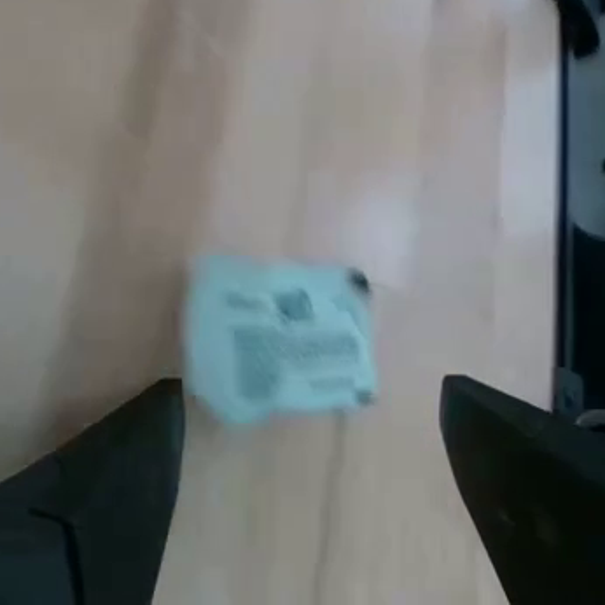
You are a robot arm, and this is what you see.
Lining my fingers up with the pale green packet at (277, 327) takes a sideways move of 0.6 centimeters to the left.
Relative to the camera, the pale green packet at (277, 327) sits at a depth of 11.4 centimeters.
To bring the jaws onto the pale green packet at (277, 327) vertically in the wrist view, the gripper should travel 1.0 centimeters up.
